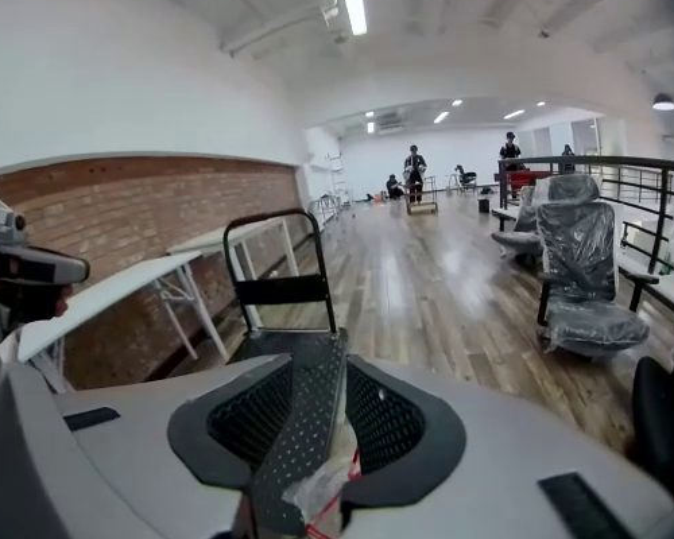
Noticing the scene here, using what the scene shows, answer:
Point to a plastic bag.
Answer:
[325, 491]

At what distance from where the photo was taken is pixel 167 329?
107.8cm

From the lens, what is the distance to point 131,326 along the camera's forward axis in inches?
32.78

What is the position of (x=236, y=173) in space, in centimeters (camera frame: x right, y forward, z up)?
(-106.3, 188.0, 103.8)

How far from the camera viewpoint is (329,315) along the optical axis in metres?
0.955

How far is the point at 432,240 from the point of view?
2.646 meters

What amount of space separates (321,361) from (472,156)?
6107 millimetres

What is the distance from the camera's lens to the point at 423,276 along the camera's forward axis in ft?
5.890

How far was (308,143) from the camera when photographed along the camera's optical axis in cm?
329.0

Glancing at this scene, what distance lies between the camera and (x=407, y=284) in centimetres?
171.4

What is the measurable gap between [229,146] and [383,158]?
454.5 cm

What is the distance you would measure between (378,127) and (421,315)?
17.324 ft

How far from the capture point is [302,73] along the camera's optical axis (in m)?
2.694

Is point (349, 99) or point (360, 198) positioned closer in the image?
point (349, 99)

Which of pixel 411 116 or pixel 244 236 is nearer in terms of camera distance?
pixel 244 236

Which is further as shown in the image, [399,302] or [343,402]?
[399,302]

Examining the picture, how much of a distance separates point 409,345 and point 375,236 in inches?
93.33

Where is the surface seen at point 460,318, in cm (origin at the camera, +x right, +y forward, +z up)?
(78.9, 120.7, -31.6)
